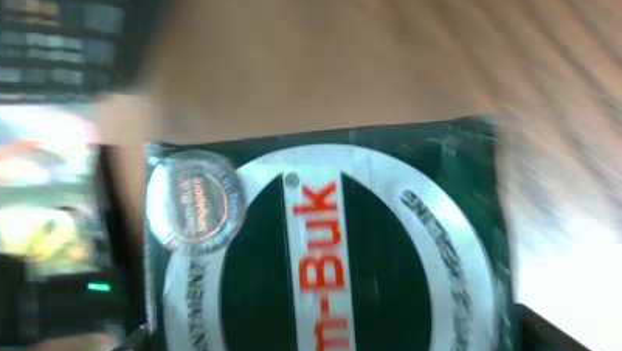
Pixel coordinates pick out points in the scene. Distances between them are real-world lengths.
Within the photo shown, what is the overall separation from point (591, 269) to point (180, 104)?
36.5 cm

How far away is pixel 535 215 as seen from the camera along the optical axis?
162 mm

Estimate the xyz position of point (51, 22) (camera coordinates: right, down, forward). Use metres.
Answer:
(-0.225, -0.133, 0.439)

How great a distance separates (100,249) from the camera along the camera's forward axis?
1.826 ft

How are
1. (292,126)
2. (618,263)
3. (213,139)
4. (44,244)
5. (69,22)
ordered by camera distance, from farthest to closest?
(44,244)
(69,22)
(213,139)
(292,126)
(618,263)

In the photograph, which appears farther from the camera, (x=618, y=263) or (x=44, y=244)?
(x=44, y=244)

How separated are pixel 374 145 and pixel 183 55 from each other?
39.0 cm

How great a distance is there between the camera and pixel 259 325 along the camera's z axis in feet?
0.255

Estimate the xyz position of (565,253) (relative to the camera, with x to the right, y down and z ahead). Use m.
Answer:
(0.078, 0.024, 0.153)

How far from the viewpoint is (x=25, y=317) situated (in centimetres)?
46.3

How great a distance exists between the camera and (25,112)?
42.16 inches

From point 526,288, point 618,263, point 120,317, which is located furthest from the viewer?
point 120,317

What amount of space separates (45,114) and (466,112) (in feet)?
3.638

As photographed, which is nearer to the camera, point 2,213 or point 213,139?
point 213,139

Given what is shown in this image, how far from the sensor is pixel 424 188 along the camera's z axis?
78 millimetres

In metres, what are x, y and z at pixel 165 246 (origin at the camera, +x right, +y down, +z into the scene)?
(-0.023, 0.011, 0.079)

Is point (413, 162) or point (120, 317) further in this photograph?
point (120, 317)

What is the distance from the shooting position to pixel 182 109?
1.434 ft

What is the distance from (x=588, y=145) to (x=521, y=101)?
0.027 meters

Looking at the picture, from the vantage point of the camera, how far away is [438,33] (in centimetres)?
19.8

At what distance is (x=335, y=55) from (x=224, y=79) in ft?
0.440

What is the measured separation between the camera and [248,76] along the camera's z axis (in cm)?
33.4
